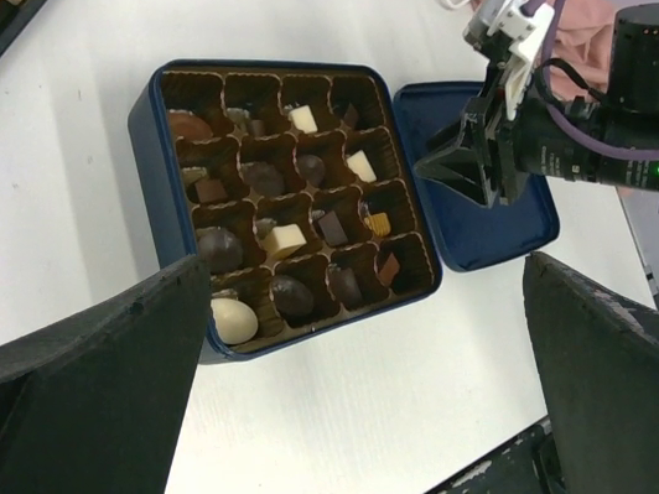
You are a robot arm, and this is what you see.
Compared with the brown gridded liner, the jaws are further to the right in the image.
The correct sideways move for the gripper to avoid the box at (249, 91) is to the right.
